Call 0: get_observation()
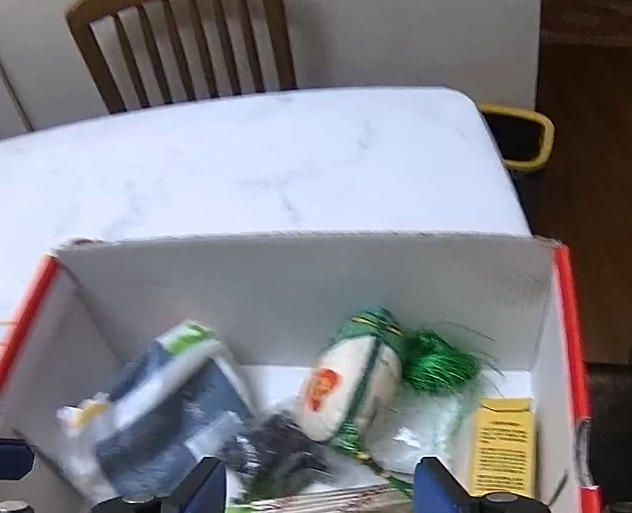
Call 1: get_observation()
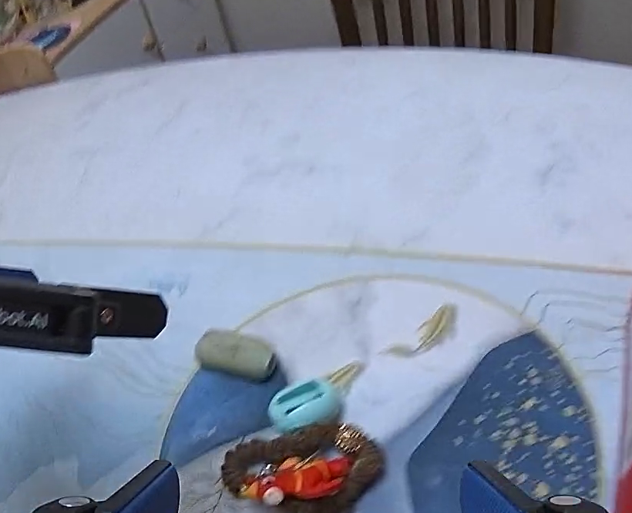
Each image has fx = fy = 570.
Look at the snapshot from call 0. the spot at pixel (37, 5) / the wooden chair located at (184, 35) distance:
38 cm
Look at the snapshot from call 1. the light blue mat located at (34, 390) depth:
36 cm
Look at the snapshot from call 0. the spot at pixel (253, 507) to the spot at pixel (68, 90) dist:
132 cm
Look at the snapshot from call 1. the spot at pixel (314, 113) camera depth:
53 cm
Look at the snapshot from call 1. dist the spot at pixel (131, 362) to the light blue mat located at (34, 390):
8 cm
